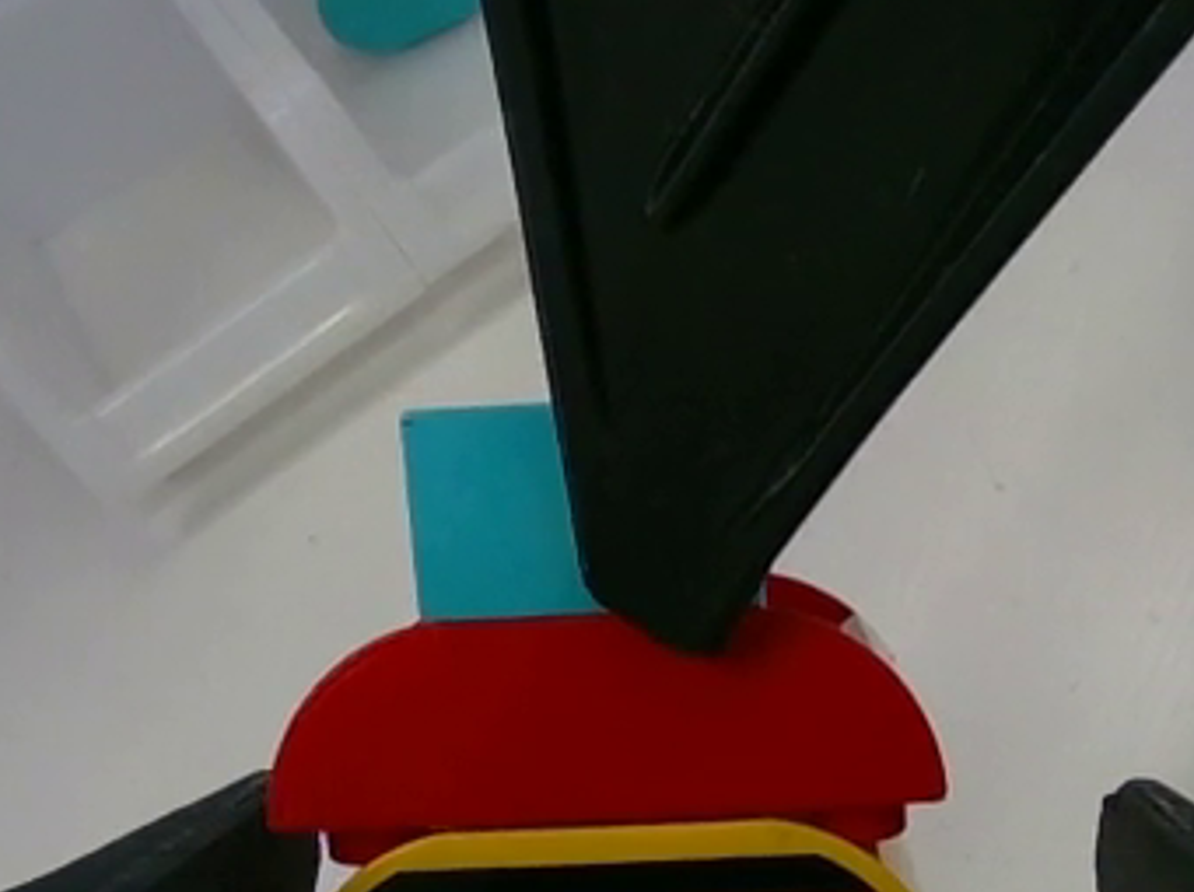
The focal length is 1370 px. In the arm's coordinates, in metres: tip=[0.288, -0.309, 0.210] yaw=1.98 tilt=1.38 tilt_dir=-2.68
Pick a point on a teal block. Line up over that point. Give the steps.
Teal block: pixel (484, 470)
Spot straight below the gripper: (695, 807)
Offset right in the image ≈ -0.007 m
Offset up in the image ≈ 0.016 m
Image right, in the arm's axes = (cos(yaw), sin(yaw)) = (cos(1.98), sin(1.98)) = (-0.398, 0.917)
Image up, in the arm's axes = (-sin(yaw), cos(yaw)) = (-0.917, -0.398)
Move = offset right × image right + offset up × image up = -0.007 × (-0.398, 0.917) + 0.016 × (-0.917, -0.398) = (-0.012, -0.013) m
New position = tip + move = (0.288, -0.309) + (-0.012, -0.013) = (0.276, -0.322) m
Distance to move = √((-0.012)² + (-0.013)²) = 0.018 m
Lined up before moving (within 0.02 m)? 0.018 < 0.02, so yes
